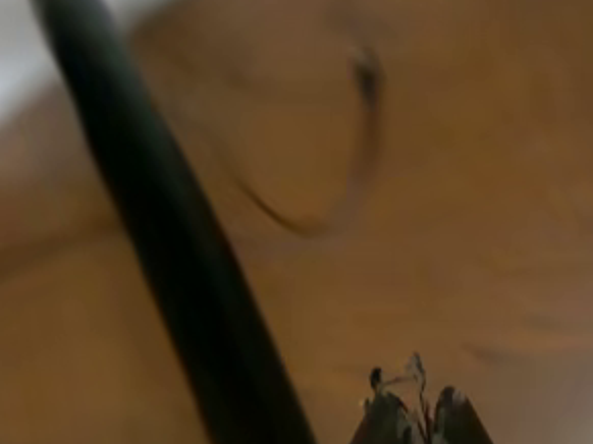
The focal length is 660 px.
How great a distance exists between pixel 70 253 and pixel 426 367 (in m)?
0.423

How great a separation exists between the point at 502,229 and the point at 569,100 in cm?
8.4

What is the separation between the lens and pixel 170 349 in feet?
1.972

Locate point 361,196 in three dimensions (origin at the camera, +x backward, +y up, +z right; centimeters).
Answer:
(-45.1, 1.7, 4.6)

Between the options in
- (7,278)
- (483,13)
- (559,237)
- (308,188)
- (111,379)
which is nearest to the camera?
(559,237)

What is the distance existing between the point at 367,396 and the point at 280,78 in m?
0.238

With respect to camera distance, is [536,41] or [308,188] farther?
[308,188]

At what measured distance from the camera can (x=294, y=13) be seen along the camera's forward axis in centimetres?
48.6

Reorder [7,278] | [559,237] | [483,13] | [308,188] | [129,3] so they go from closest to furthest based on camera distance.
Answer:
[559,237] < [483,13] < [308,188] < [129,3] < [7,278]

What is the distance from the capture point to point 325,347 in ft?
1.570

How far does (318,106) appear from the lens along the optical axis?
0.474 m

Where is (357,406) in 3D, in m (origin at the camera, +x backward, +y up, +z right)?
(-0.462, -0.129, 0.044)

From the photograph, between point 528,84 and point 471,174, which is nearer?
point 528,84

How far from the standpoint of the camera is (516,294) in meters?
0.375

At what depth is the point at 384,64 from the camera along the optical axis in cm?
43.4

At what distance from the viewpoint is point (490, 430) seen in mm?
390

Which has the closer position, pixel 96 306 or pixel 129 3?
pixel 129 3

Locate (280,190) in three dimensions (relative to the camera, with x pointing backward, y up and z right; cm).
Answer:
(-50.2, 2.4, -1.0)

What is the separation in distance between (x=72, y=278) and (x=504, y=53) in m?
0.499

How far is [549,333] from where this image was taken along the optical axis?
14.26 inches

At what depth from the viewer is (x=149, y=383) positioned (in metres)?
0.624

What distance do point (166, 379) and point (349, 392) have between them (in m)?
0.207

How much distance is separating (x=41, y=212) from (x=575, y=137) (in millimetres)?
571
